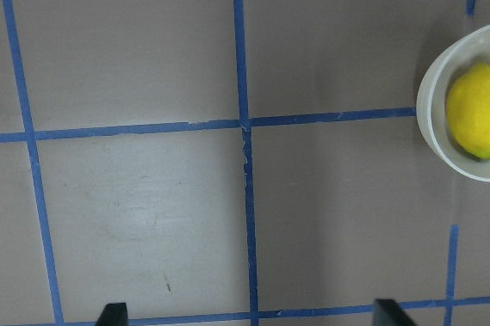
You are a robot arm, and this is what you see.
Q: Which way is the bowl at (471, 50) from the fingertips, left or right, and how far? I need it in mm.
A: Right: 257 millimeters
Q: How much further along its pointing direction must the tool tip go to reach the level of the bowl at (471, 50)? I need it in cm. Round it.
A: 28 centimeters
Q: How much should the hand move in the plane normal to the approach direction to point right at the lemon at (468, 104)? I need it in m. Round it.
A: Right: 0.23 meters, up: 0.09 meters
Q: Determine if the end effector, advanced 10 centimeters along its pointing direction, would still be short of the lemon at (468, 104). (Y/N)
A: Y
